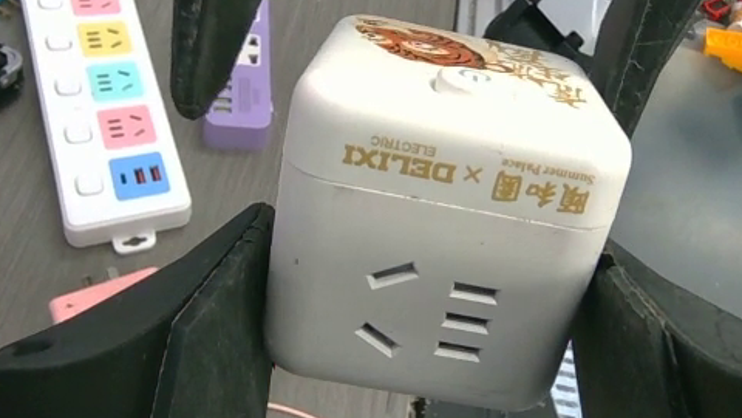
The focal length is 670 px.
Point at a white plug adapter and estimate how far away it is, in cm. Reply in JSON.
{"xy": [455, 171], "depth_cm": 10.4}
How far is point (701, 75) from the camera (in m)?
0.802
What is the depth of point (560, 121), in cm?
10.7
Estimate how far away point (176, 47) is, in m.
0.143
